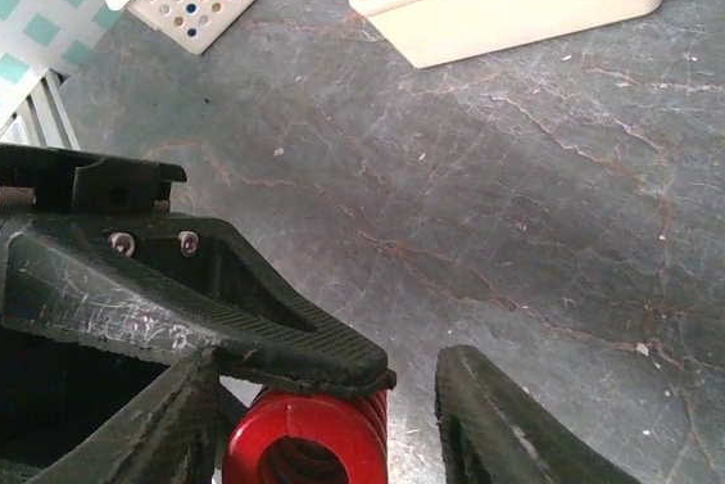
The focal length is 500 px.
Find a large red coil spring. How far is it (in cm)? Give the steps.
Location: (304, 453)
Edges: (225, 452), (385, 452)
Apparent size = 385 - 225 = 160 px
Real size ≈ 2.7 cm
Distance from the camera = focal length · real size / apparent size = 500 · 2.7 / 160 = 8.4 cm
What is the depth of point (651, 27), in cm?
24.1
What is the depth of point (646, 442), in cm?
18.9
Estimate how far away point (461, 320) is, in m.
0.241
